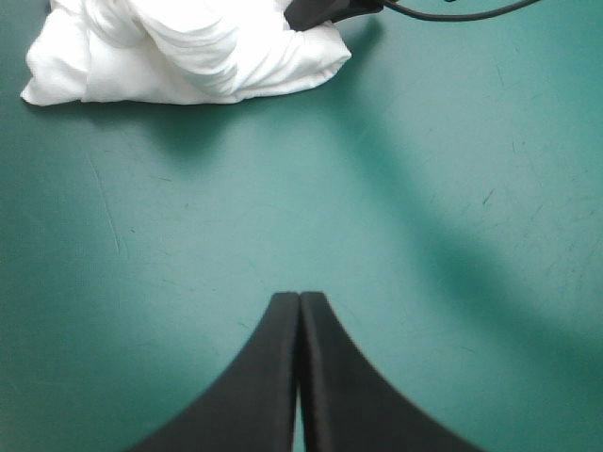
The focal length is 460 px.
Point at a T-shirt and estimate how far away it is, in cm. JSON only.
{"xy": [178, 46], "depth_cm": 29.7}
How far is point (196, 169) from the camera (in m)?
0.356
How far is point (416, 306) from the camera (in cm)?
36.2
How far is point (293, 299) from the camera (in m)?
0.110
